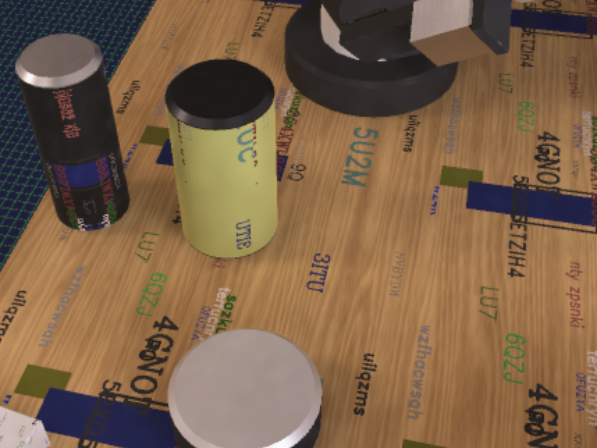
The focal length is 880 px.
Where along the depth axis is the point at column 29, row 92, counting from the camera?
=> 20 inches.
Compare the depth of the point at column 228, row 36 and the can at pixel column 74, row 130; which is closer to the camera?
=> The can at pixel column 74, row 130.
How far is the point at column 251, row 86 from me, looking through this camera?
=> 20 inches.
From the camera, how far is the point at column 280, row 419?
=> 18 inches.
